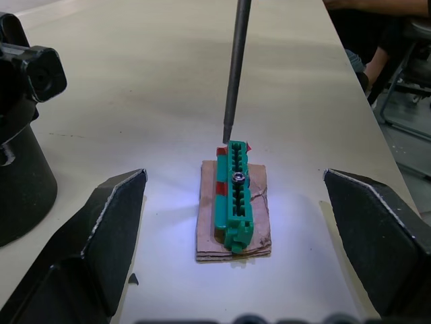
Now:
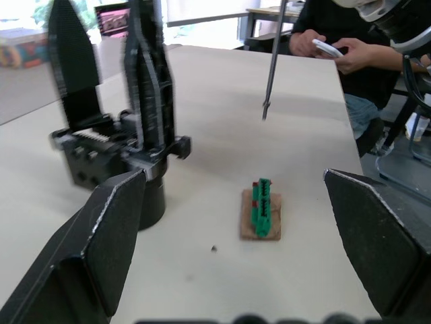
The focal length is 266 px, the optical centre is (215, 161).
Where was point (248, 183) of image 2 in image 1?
[209, 150]
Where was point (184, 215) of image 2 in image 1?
hidden
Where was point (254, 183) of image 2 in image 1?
[219, 150]
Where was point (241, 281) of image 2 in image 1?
out of view
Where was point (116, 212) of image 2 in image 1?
on the gripper
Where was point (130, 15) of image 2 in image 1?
out of view
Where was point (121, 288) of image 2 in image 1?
on the gripper
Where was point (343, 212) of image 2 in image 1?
on the gripper
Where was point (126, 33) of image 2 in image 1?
out of view
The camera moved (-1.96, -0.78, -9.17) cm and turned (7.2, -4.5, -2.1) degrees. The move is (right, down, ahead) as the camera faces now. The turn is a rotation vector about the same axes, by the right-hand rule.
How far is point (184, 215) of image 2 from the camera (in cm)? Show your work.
In image 1: hidden, so can't triangulate
Estimated depth ~ 19.9 cm
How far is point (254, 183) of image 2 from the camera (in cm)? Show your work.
In image 1: (219, 150)
Lens distortion: small
Without the rotation = (219, 150) rotated by (-7.2, 4.5, 2.1) degrees = (240, 184)
Shift in x = 240 - 254 = -14 px
Pixels from centre = 240 - 215 = 25 px
Depth = (focal length * move right - pixels from centre * move ahead) / shift = (266 * (-1.96) - 25 * (-9.17)) / (-14) = (-521.36 - (-229.25)) / (-14) = -292.11 / (-14) = 20.9 cm
